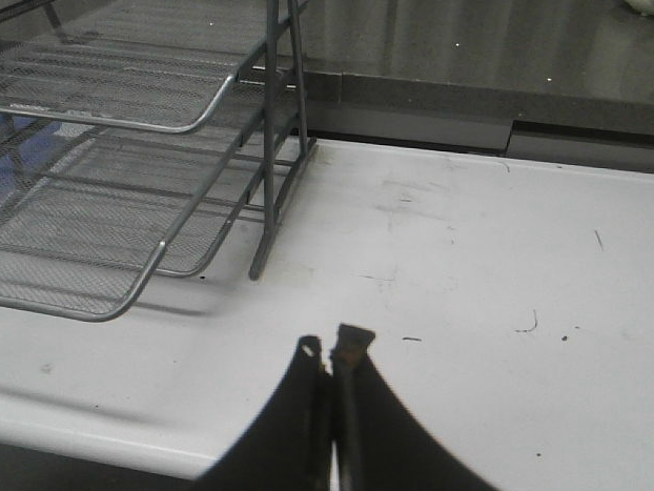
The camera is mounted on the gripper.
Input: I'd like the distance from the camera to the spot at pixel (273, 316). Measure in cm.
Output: 45.1 cm
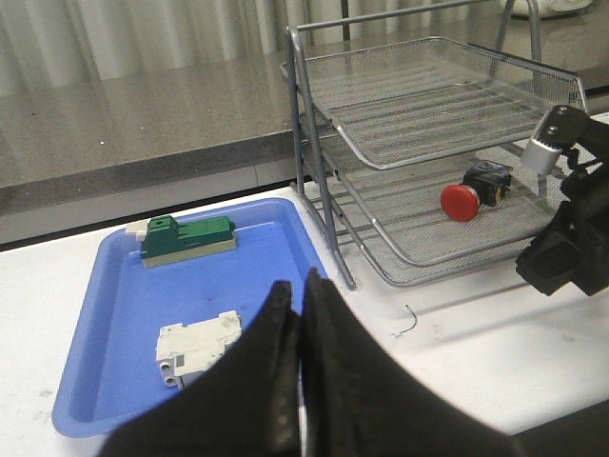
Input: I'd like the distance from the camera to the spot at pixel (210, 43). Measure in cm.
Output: 119.8 cm
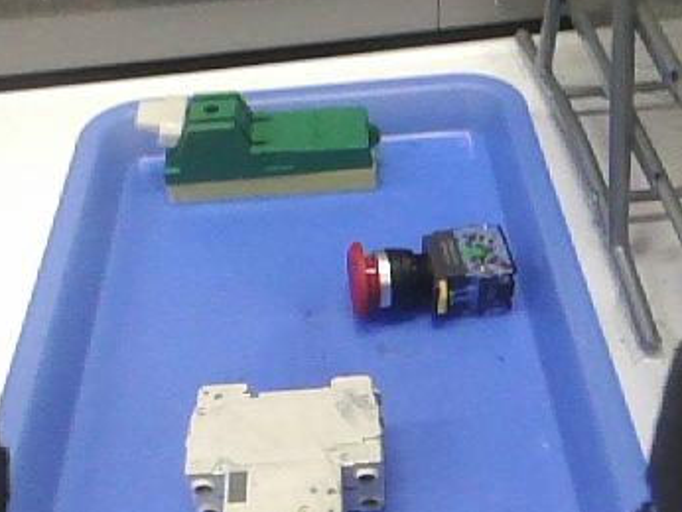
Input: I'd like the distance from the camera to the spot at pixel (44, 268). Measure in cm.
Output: 47.4 cm
